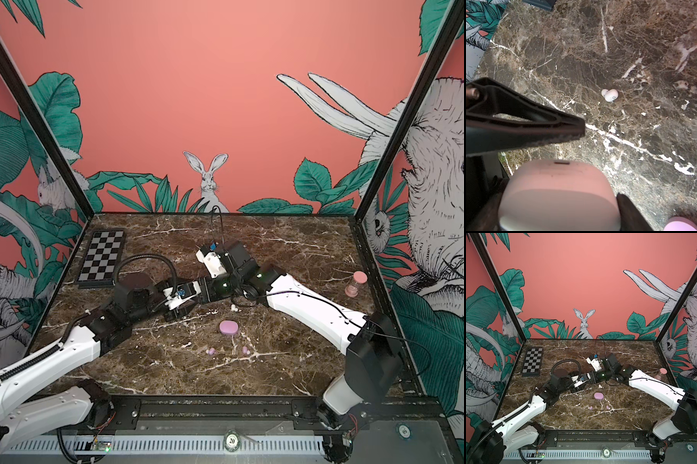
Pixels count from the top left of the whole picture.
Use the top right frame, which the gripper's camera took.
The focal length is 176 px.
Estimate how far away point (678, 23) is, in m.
0.251
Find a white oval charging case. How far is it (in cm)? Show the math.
Position in the image: (558, 201)
Endpoints: (500, 202), (619, 208)
Size in pixels = sqrt((619 - 500)^2 + (208 - 202)^2) = 119 px
True size ≈ 5.5 cm
Depth = focal length * true size / size in pixels = 176 * 5.5 / 119 = 8.1 cm
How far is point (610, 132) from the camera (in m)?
0.282
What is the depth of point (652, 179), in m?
0.239
